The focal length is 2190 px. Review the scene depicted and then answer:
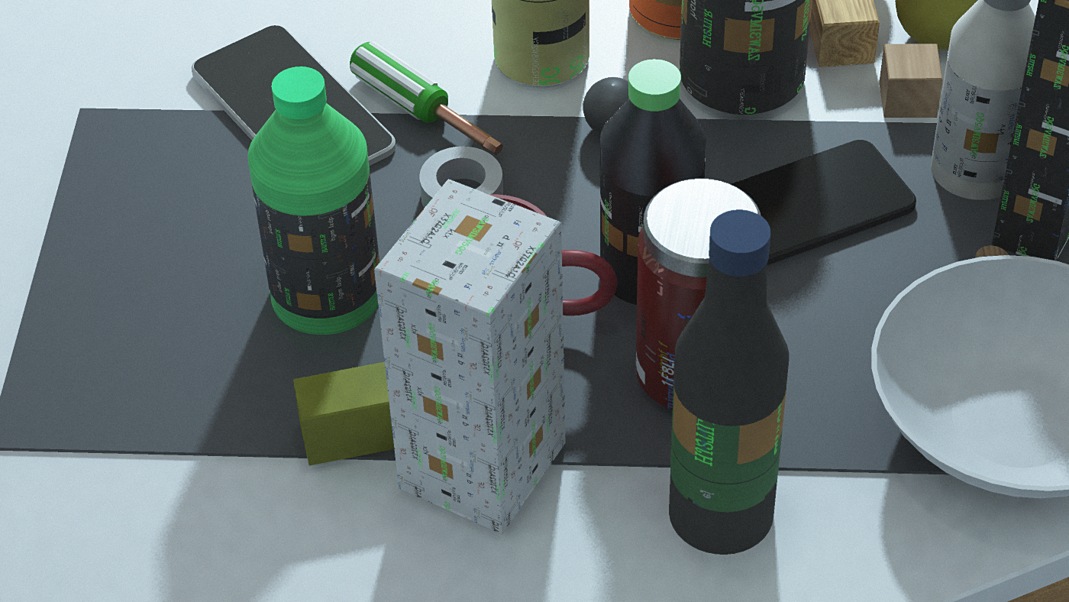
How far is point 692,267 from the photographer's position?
1.202m

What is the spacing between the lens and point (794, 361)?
4.343 ft

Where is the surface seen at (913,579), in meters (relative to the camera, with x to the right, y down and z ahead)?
(0.211, 0.155, 1.219)

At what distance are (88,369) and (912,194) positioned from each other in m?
0.531

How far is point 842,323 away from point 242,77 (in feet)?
1.473

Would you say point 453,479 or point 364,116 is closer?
point 453,479

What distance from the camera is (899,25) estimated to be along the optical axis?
1.532 metres

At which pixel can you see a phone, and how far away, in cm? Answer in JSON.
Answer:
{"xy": [827, 197], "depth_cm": 140.5}

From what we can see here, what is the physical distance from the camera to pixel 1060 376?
51.37 inches

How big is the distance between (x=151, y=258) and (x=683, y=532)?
397mm

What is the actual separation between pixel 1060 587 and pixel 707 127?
859 mm

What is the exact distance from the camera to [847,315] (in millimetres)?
1348

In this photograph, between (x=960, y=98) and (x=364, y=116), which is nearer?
(x=960, y=98)

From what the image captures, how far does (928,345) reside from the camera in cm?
130.5

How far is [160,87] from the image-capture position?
1506 millimetres

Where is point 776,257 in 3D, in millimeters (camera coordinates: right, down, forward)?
(152, -27, 1375)

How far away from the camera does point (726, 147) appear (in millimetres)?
1450

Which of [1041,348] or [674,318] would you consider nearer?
[674,318]

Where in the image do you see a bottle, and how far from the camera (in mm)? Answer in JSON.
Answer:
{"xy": [728, 397], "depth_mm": 1131}
